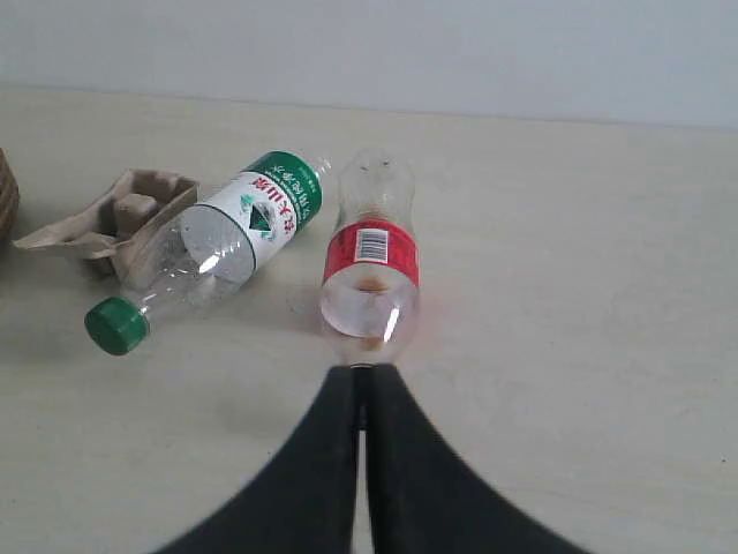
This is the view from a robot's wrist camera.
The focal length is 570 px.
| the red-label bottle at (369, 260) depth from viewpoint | 33 cm |
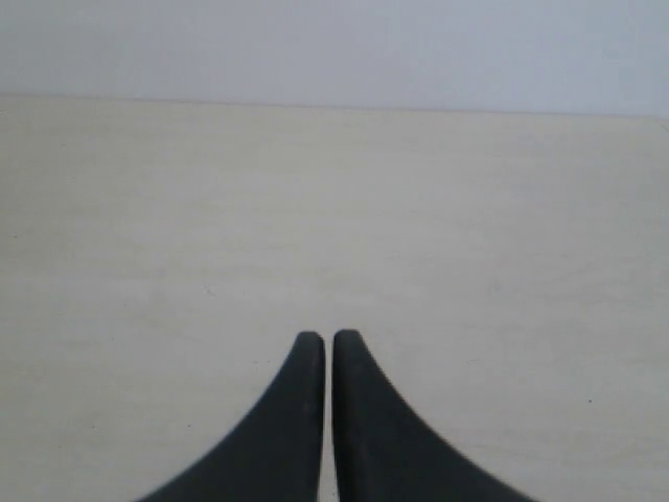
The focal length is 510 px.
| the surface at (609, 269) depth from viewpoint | 42 cm |
